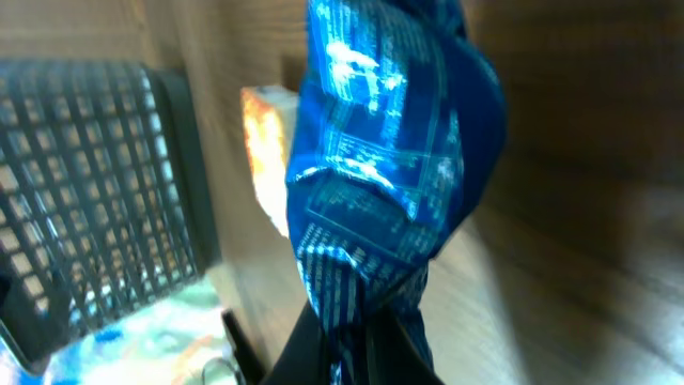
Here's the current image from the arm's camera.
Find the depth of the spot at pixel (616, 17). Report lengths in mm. 71 mm
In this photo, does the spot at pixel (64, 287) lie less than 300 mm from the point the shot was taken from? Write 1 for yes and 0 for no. 0
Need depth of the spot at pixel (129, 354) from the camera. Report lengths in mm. 1037 mm
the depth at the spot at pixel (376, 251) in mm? 72 mm
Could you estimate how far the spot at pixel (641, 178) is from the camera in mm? 73 mm
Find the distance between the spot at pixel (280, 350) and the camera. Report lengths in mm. 404 mm
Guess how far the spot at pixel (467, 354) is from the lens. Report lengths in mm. 133 mm
